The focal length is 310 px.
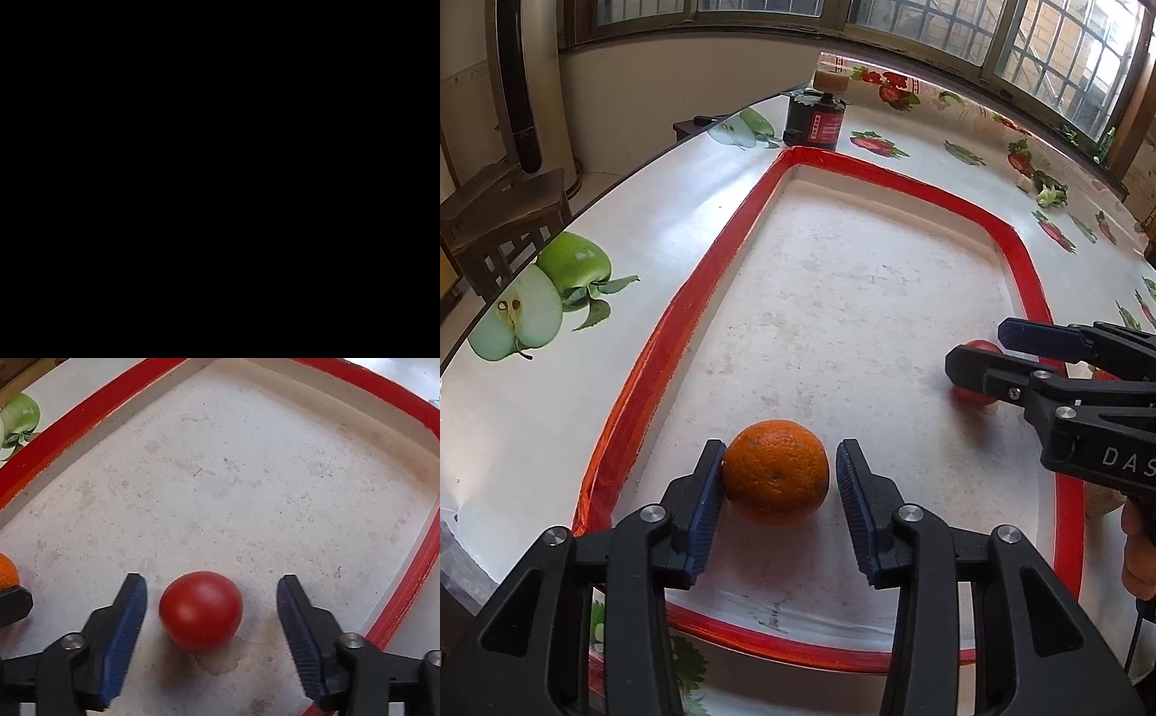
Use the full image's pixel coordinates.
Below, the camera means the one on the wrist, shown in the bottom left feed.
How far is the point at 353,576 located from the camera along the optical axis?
0.13 meters

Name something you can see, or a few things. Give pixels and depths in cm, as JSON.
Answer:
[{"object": "tomato", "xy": [201, 618], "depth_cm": 11.0}, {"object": "tray floor", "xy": [253, 476], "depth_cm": 16.5}]

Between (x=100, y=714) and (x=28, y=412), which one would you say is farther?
(x=28, y=412)

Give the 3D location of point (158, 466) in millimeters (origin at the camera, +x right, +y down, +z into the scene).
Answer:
(-36, -41, 177)

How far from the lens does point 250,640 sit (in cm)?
12.8

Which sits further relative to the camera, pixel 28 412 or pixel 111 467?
pixel 28 412

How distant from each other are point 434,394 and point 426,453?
75 millimetres

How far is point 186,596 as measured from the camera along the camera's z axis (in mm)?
113

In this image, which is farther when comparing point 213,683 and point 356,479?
point 356,479

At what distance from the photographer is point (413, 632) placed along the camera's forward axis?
4.67 inches

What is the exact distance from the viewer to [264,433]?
17.7cm

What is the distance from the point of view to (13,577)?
13.7 cm

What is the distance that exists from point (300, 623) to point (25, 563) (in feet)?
0.51

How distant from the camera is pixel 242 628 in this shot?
131 mm

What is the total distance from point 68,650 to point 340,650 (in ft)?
0.24

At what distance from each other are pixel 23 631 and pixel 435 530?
0.695ft

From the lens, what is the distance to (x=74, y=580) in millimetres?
151

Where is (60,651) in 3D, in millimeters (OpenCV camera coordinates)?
(-41, 31, 71)
